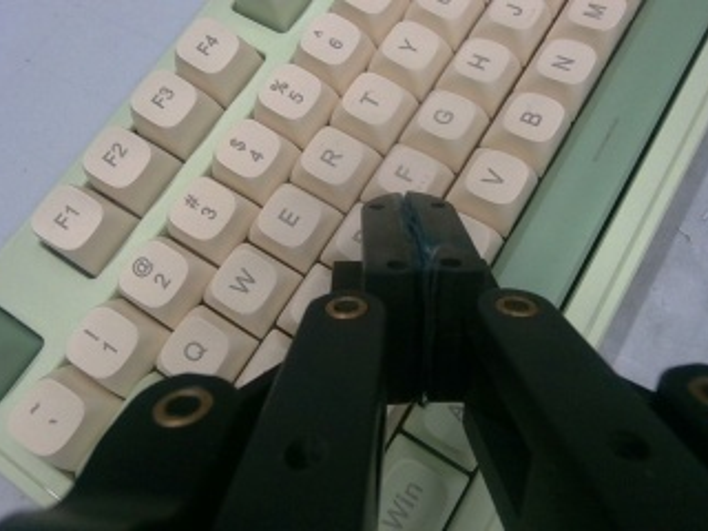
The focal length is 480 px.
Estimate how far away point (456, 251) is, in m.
0.086
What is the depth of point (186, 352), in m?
0.108
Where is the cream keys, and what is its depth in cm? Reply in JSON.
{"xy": [290, 217], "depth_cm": 11.6}
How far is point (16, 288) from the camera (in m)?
0.121
